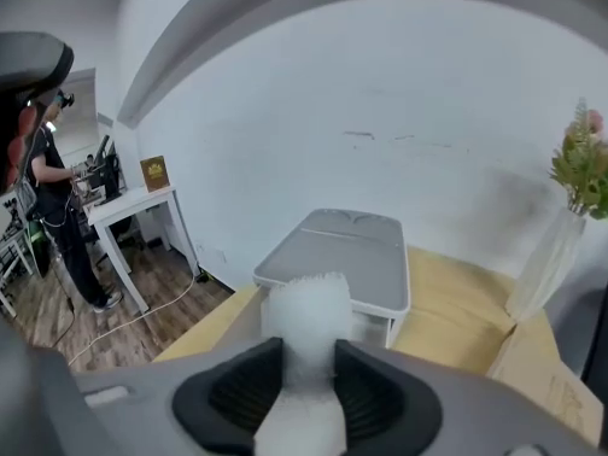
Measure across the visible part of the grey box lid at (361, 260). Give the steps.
True size ≈ 22.0 cm
Opposite edges: (283, 239), (408, 273)
Size in the image = √((408 - 283)² + (273 - 239)²) = 130 px
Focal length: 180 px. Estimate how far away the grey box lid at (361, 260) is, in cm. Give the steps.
Distance from the camera = focal length · true size / size in the image = 180 · 22.0 / 130 = 30.5 cm
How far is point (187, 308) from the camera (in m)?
1.15
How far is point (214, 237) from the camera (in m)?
1.07
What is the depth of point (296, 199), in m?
0.62
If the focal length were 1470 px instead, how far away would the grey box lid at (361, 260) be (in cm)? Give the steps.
Distance from the camera = focal length · true size / size in the image = 1470 · 22.0 / 130 = 248.8 cm
